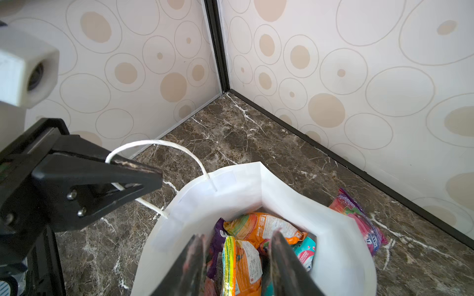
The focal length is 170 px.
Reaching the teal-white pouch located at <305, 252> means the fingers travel 11 cm to the right, 16 cm down and 10 cm forward.
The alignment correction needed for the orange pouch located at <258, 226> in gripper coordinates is 4 cm to the right and 18 cm down.
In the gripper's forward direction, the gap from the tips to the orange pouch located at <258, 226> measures 16 cm.
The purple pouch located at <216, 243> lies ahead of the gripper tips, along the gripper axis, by 12 cm.
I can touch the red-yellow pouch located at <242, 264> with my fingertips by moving 1 cm to the right, 13 cm down and 6 cm forward.
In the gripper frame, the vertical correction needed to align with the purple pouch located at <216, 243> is 17 cm down.
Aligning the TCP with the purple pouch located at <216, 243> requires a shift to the left.
